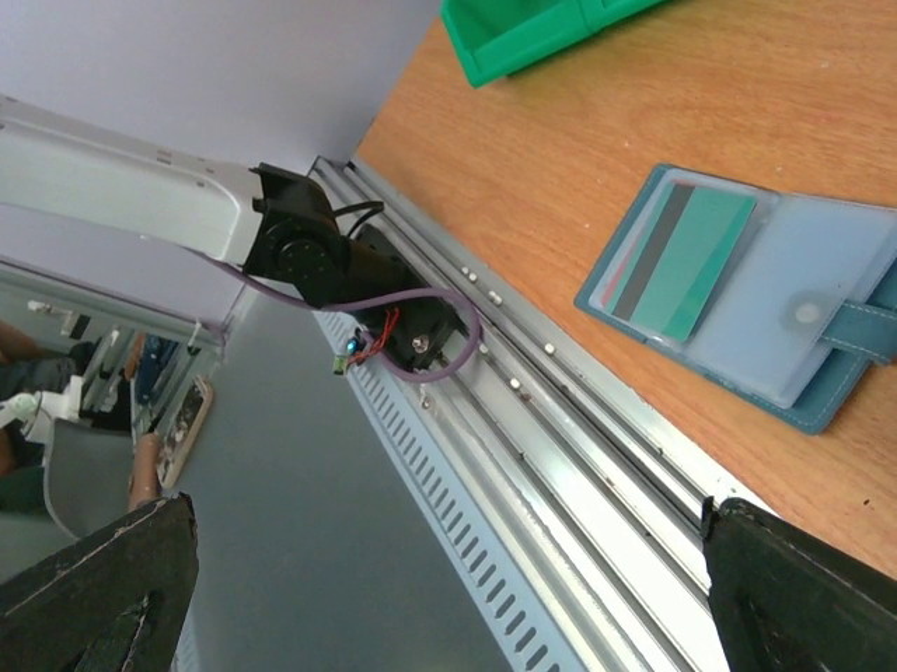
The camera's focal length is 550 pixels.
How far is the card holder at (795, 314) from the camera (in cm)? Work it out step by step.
Actual size ≈ 9.9 cm
Edge pixels: (706, 377), (806, 196)
Apparent size = √((806 - 706)² + (377 - 196)²) = 207 px
Distance = focal length × actual size / apparent size = 550 × 9.9 / 207 = 26.3 cm
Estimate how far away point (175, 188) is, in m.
0.354
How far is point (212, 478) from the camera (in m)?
0.671
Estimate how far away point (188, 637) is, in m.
0.597
